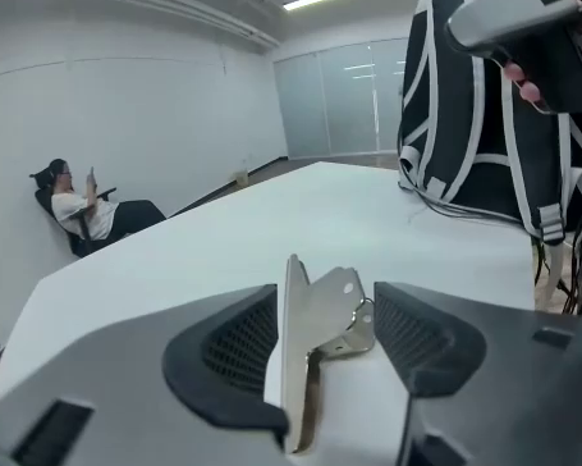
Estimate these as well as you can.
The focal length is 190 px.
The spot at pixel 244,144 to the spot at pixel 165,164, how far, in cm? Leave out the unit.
163.4

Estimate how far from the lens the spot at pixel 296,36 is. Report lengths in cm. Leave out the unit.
284.3

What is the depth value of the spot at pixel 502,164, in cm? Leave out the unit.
14.7

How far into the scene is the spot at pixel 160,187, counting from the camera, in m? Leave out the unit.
2.254

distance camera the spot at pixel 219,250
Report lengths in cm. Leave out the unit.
31.6

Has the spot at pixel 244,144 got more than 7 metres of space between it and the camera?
No

